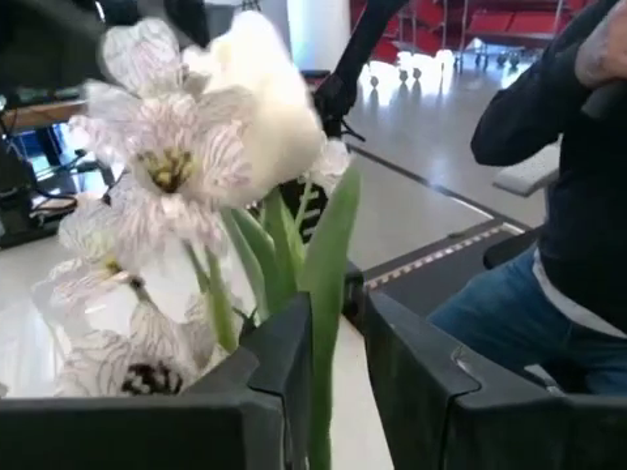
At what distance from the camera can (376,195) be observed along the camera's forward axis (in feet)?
9.256

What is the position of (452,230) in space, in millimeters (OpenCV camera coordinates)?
(769, -24, 2378)

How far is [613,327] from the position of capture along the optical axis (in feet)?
2.228

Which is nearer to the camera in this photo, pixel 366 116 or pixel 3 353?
pixel 3 353

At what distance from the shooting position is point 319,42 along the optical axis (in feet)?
14.664

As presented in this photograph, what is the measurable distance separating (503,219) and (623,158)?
6.446 feet

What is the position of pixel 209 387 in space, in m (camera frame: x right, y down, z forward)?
(-0.015, 0.022, 0.060)

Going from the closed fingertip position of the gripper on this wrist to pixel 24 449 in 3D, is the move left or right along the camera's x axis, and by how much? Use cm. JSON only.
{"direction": "left", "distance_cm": 3.1}

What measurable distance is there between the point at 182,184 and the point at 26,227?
75.2 cm

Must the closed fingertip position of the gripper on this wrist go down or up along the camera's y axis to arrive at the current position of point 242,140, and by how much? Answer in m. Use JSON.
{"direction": "up", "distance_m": 0.045}

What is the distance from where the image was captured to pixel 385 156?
3.350 metres

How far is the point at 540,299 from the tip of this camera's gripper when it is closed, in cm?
75.8

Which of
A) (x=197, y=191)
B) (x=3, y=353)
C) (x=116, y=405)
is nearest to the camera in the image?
(x=116, y=405)

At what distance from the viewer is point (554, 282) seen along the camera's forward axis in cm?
72.2

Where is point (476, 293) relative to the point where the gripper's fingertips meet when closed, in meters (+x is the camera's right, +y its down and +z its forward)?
(0.318, 0.096, 0.745)

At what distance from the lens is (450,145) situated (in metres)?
3.453

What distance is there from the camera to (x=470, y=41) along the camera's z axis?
16.541 feet

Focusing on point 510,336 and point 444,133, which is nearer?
point 510,336

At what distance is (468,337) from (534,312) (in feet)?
0.433

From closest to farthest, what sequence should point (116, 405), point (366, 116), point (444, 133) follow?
point (116, 405), point (444, 133), point (366, 116)

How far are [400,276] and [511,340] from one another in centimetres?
114.9

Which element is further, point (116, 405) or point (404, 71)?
point (404, 71)

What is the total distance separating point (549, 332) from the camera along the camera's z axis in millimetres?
753

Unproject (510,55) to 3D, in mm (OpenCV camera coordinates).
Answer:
(2213, -2026, 4844)

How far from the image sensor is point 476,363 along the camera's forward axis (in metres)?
0.069

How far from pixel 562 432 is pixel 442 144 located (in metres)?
3.684

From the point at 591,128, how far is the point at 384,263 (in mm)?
1541
